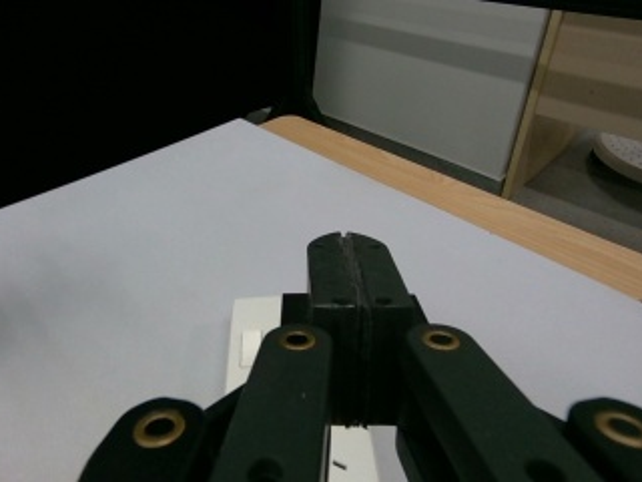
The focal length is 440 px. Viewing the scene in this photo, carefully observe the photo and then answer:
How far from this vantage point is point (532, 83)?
1351 millimetres

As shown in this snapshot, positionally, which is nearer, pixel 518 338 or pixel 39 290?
pixel 518 338

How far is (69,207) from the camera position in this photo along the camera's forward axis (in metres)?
0.476

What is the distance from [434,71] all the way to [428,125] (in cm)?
19.7

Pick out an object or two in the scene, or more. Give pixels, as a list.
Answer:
- strip (247, 348)

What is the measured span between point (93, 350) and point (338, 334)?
1.005ft

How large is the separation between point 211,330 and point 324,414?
0.299 m

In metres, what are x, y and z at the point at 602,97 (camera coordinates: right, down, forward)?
(0.804, -0.410, 1.264)

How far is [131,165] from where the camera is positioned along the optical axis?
0.553 m

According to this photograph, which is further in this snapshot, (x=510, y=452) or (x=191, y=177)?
(x=191, y=177)

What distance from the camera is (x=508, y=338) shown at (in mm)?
331

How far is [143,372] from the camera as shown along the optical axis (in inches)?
12.11

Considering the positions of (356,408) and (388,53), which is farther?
(388,53)

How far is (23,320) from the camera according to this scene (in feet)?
1.137

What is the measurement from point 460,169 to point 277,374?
5.580 ft

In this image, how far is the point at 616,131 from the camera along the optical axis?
1.280 meters

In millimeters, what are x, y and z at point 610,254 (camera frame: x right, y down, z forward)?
(285, 13, 437)

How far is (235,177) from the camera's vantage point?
524mm
